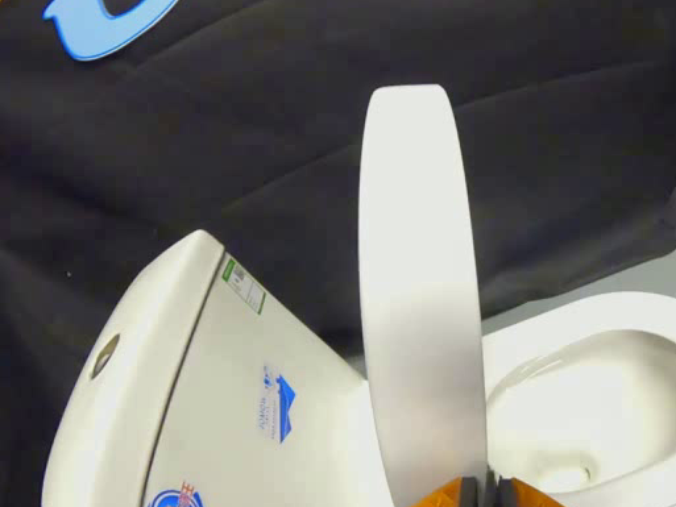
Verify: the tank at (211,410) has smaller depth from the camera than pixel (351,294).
Yes.
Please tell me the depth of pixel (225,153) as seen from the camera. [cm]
That's 80cm.
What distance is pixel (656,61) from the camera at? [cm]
That's 67cm.
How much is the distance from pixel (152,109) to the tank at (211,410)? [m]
It's about 0.67m.
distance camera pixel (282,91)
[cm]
Somewhere near 74cm.
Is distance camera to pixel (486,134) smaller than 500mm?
No.
